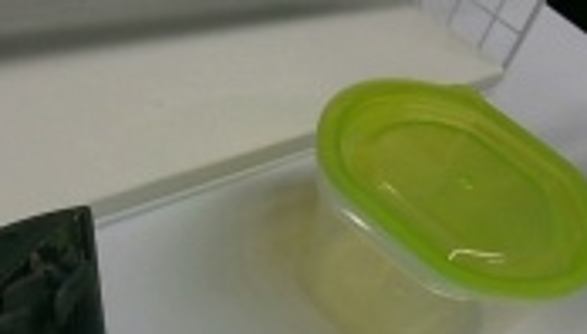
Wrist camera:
### Tell me the distance from the viewpoint to the point at <285, 163>. (Unit: cm)
31.7

### How far apart are the point at <28, 133> and the point at <494, 55> in real space, point to point in cm?
31.8

### How far into the scene is the point at <59, 160>, counting from the camera in cm?
25.7

### Find how much deeper the point at <494, 55> is than the point at <28, 133> in this image. (Unit: cm)
21.8

### The point at <436, 5> is less than 31 centimetres from camera, true?
no

### From where this photo was taken, how far away is the point at <487, 200> in cm?
25.2

### What's the z-distance of the point at <423, 217> from the camera in cm?
23.0

### What is the Euclidean distance between the point at <59, 160> and the point at <423, 217> in cm?
12.4

